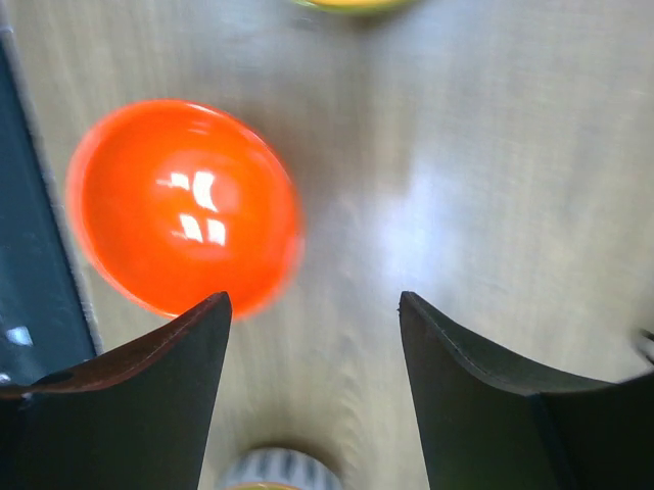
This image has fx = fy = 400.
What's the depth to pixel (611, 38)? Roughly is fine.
19 cm.
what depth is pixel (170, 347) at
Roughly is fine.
9 cm.
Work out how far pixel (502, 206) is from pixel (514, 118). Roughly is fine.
5 cm.
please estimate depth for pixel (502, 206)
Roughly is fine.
23 cm.
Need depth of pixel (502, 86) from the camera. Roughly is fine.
20 cm.
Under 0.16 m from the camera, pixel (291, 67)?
No.
